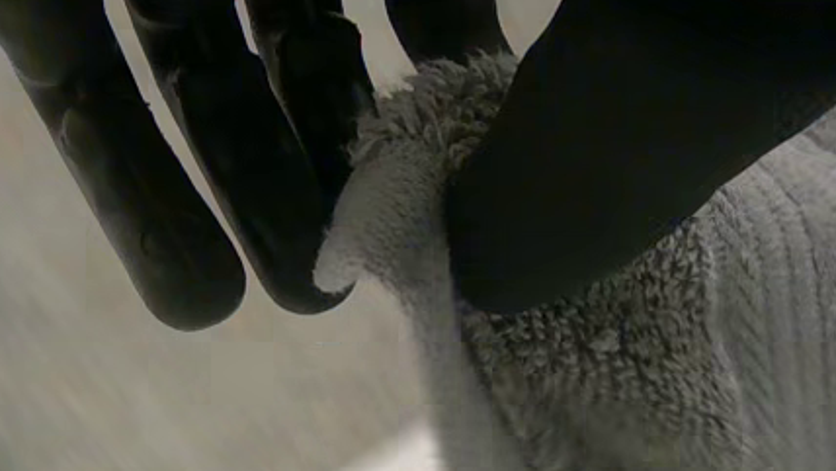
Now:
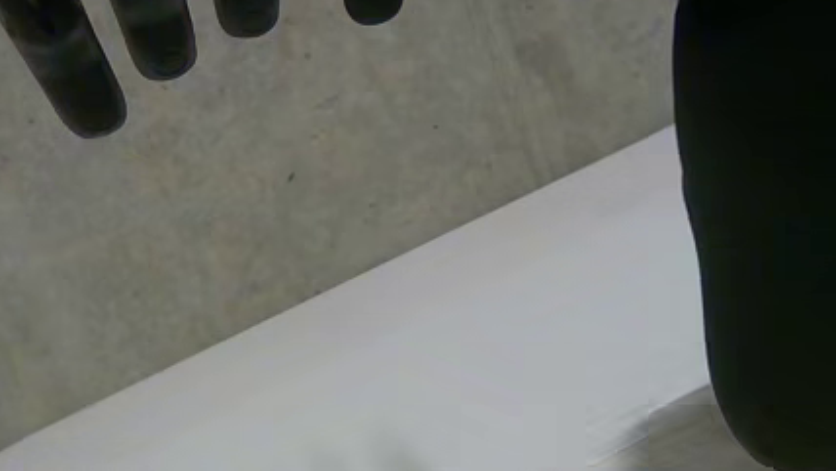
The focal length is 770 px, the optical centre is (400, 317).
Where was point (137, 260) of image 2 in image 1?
[256, 423]
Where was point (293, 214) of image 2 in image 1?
[386, 366]
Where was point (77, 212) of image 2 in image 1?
[203, 389]
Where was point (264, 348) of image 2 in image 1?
out of view
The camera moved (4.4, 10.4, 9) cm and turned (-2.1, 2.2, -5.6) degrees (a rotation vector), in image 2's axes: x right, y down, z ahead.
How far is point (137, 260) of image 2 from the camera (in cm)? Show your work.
Same point in image 1: (256, 423)
Lens distortion: small
With the camera's turn undone = (256, 423) rotated by (2.1, -2.2, 5.6) degrees = (217, 379)
Shift in y = 379 - 260 = 119 px
Pixels from centre = 379 - 317 = 62 px
Depth = (focal length · move down - pixels from centre · move ahead) / shift = (770 · 10.4 - 62 · 9) / 119 = (8008 - 558) / 119 = 7450 / 119 = 62.6 cm
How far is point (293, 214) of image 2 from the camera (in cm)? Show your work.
Same point in image 1: (386, 366)
Lens distortion: small
With the camera's turn undone = (386, 366) rotated by (2.1, -2.2, 5.6) degrees = (353, 335)
Shift in y = 335 - 214 = 121 px
Pixels from centre = 335 - 317 = 18 px
Depth = (focal length · move down - pixels from centre · move ahead) / shift = (770 · 10.4 - 18 · 9) / 121 = (8008 - 162) / 121 = 7846 / 121 = 64.8 cm
